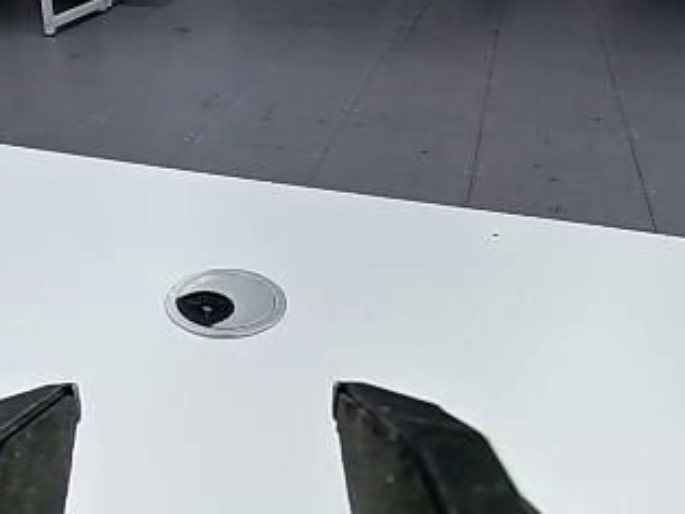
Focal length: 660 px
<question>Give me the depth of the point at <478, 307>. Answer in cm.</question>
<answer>32.8 centimeters</answer>
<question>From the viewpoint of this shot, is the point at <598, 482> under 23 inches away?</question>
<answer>yep</answer>
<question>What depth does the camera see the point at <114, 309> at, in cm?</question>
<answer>30.3 centimeters</answer>
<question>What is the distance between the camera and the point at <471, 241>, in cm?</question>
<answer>38.0 centimeters</answer>
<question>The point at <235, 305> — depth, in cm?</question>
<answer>31.4 centimeters</answer>
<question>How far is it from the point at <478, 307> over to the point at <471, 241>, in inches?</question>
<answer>2.4 inches</answer>
